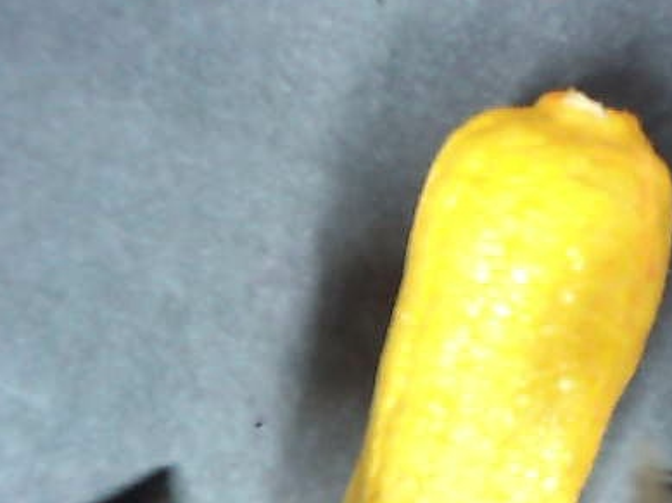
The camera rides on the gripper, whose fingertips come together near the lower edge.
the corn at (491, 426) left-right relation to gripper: Right
